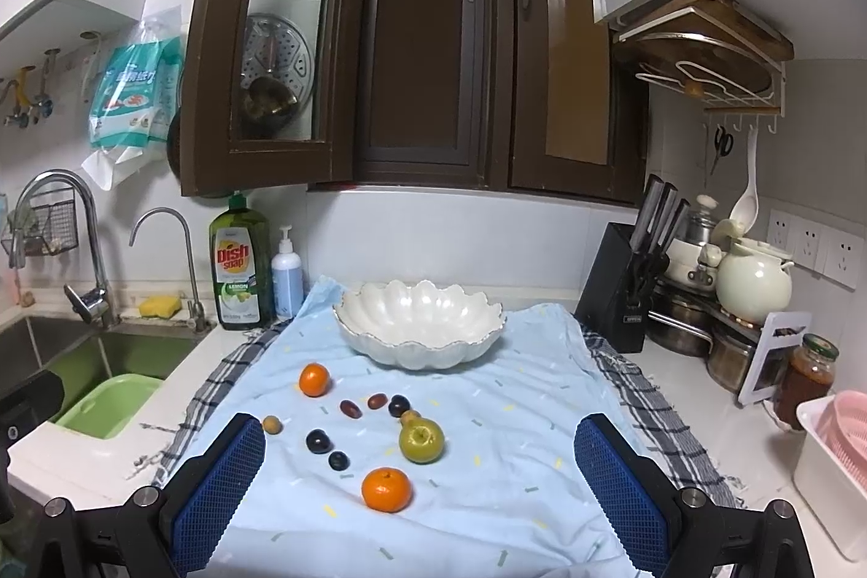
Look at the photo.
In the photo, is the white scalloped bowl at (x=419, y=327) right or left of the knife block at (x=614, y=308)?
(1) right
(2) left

(2)

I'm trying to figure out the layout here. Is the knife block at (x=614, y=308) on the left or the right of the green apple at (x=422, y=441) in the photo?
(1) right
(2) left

(1)

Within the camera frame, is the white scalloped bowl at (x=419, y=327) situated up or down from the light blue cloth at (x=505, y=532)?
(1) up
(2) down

(1)

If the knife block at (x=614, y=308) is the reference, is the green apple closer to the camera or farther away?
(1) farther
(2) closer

(2)

